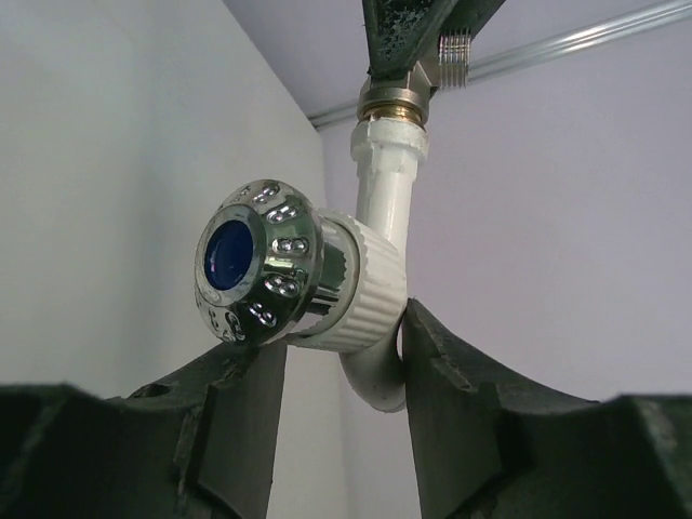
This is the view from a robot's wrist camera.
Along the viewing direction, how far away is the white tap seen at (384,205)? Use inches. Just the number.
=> 5.5
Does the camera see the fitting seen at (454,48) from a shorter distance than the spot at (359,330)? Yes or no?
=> No
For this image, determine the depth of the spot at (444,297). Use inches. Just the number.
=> 30.2
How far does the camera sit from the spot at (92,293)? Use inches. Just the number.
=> 13.1
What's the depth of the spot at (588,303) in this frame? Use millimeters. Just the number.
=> 685
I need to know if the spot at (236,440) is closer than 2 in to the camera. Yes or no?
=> No
